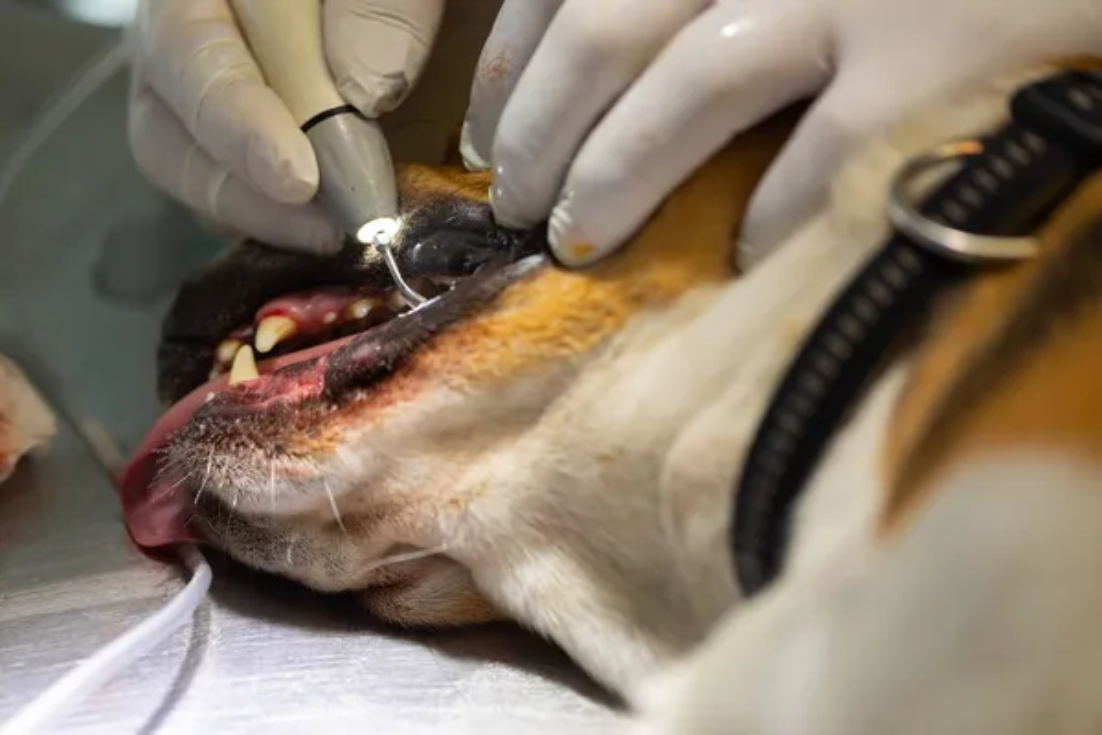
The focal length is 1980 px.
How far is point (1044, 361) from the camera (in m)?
0.399
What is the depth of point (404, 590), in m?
0.547
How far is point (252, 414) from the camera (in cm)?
55.1
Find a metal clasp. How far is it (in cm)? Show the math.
Position in the image: (943, 232)
Edge pixels: (899, 171), (1023, 260)
Size in pixels = √((1023 − 899)² + (260 − 171)²) = 153 px
Actual size ≈ 3.2 cm
Distance from the camera = focal length × actual size / size in pixels = 1980 × 3.2 / 153 = 41.4 cm
